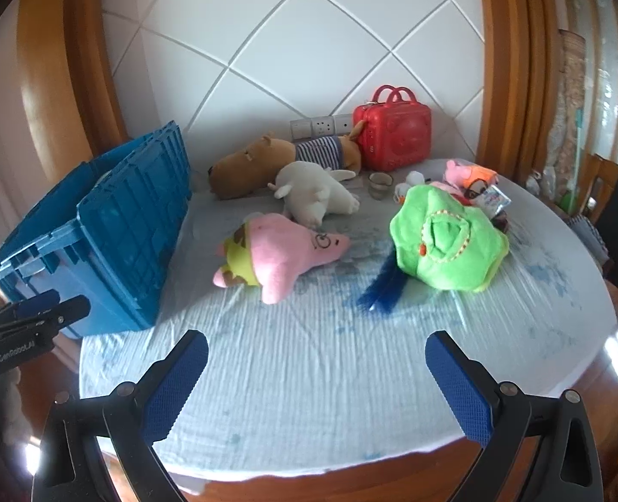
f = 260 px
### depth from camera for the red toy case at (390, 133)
Roughly 76 centimetres from the viewpoint.

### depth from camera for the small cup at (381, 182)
Roughly 75 centimetres from the viewpoint.

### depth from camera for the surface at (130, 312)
Roughly 43 centimetres from the viewpoint.

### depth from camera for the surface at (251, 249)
Roughly 47 centimetres from the viewpoint.

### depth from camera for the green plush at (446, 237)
Roughly 43 centimetres from the viewpoint.

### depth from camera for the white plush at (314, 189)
Roughly 65 centimetres from the viewpoint.

